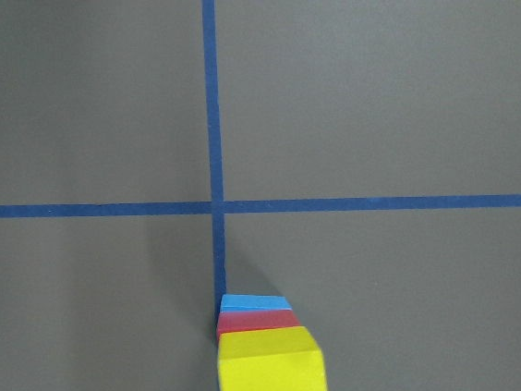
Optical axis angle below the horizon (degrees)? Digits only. 86
